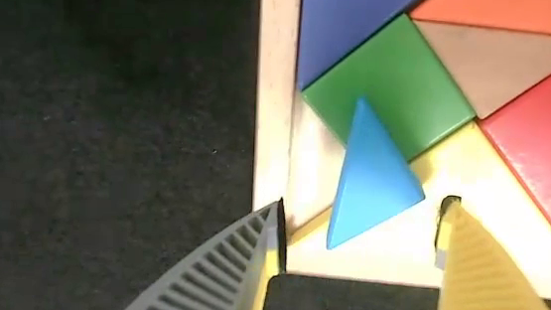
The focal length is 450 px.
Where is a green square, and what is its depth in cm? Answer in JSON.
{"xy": [397, 86], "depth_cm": 12.8}
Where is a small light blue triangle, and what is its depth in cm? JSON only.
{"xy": [369, 177], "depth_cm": 11.7}
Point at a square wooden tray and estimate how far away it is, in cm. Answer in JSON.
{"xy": [277, 64], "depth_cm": 12.9}
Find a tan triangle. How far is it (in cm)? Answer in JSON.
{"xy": [506, 64], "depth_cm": 12.7}
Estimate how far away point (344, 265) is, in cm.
15.3
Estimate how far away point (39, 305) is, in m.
0.179
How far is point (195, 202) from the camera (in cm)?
15.4
